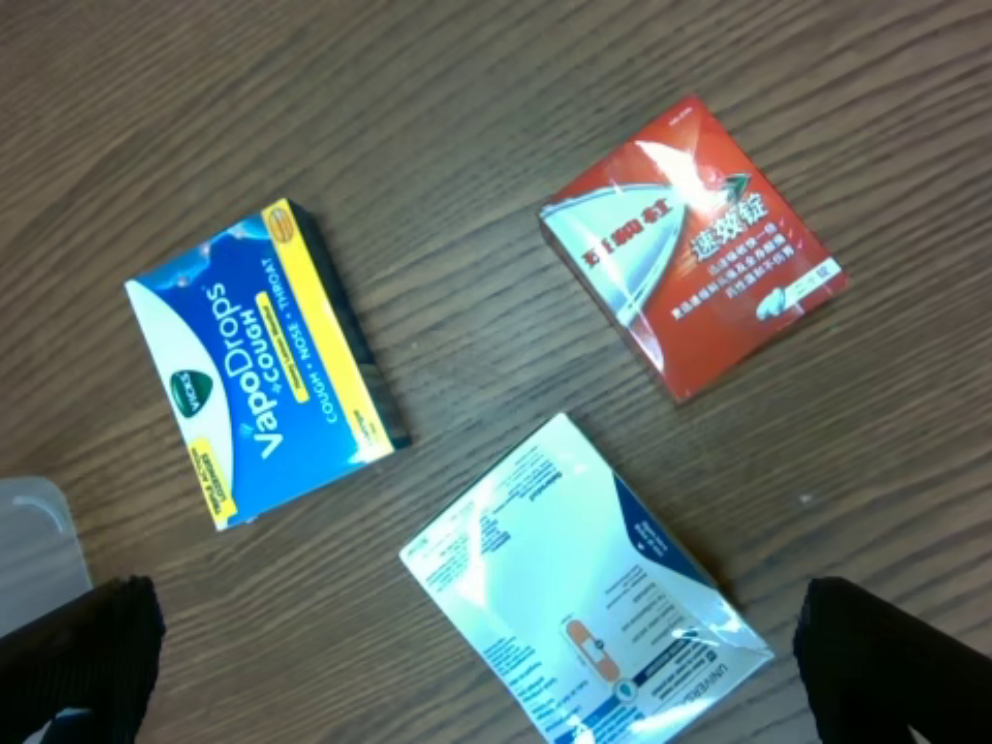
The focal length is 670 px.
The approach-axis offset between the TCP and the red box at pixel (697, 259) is 15.9 centimeters.
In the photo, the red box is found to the right of the gripper.
